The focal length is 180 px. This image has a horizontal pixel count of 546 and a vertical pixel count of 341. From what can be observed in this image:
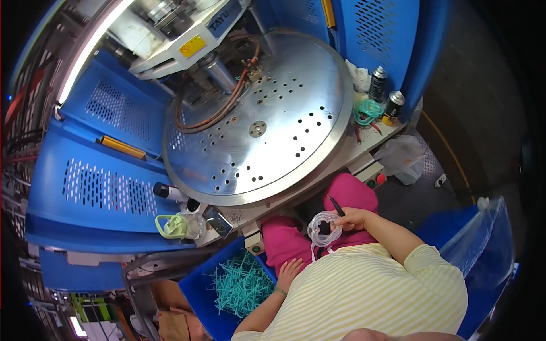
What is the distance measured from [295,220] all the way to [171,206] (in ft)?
2.17

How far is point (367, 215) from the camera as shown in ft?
1.48

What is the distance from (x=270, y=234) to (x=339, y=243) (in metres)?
0.30

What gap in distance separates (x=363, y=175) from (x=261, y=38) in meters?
1.00

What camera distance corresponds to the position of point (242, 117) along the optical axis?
71.2 cm

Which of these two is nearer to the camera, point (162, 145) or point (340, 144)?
point (340, 144)

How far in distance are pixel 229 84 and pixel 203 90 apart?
0.751 feet

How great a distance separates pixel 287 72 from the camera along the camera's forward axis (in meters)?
0.69

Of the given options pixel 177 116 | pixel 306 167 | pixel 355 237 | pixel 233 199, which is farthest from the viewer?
pixel 177 116

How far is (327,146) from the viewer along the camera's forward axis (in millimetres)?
563

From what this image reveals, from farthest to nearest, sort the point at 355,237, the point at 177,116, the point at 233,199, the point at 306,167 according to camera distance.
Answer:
the point at 177,116 → the point at 233,199 → the point at 306,167 → the point at 355,237

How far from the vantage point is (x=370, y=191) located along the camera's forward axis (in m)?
0.54

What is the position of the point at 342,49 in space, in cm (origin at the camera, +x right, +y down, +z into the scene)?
(37.6, -62.3, 63.0)

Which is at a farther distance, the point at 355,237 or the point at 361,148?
the point at 361,148

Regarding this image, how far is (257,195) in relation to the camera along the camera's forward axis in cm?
61.8

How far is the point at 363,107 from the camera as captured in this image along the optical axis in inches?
23.48

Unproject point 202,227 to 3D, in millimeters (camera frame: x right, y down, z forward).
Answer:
(-308, 250, 789)

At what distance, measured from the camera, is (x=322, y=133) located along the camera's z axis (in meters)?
0.57

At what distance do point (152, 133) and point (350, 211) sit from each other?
1168mm

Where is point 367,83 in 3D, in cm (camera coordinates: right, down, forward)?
(46.4, -42.4, 61.9)

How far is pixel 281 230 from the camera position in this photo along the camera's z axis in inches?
27.26

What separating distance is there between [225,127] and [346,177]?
0.54 m

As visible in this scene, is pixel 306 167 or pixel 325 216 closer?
pixel 325 216
